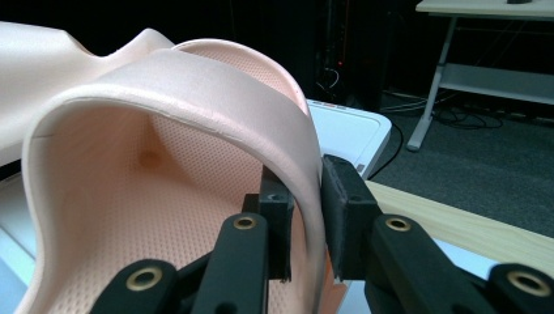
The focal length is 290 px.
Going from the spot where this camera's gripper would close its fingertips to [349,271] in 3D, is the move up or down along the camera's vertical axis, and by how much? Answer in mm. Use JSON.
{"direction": "down", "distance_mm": 24}

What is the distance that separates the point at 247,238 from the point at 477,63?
210.3cm

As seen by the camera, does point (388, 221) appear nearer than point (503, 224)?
Yes

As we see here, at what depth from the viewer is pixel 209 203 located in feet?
0.58

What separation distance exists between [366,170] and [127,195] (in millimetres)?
158

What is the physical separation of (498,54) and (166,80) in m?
2.08

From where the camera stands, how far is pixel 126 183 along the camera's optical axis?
6.35 inches

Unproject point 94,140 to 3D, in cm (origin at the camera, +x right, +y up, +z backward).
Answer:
(-7.7, 0.7, -11.9)

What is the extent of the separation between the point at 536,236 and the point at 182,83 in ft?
1.61

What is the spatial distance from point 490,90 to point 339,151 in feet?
5.89

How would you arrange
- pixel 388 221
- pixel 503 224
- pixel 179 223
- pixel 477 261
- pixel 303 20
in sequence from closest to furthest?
pixel 388 221
pixel 179 223
pixel 477 261
pixel 503 224
pixel 303 20

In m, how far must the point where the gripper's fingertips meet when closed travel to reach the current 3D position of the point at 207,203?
0.09

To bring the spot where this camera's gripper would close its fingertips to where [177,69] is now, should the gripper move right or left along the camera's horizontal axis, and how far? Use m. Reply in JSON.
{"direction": "left", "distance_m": 0.039}

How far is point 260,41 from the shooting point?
1.60 metres

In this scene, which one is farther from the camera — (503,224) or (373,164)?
(503,224)

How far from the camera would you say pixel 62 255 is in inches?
4.32

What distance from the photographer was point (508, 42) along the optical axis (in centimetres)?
154.8

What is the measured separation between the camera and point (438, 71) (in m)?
1.61

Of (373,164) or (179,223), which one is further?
(373,164)

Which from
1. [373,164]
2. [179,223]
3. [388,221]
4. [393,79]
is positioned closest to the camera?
[388,221]

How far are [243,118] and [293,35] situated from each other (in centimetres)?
161.4

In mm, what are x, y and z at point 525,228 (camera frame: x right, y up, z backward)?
(1023, -293, -1158)

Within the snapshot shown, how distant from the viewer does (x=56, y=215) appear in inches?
4.00

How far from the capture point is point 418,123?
175.7 centimetres

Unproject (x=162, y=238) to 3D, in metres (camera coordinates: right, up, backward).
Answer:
(-0.062, -0.045, -0.154)

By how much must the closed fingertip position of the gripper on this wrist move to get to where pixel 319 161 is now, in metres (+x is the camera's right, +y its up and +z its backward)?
(0.008, 0.005, -0.001)

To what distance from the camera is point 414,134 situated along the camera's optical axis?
66.09 inches
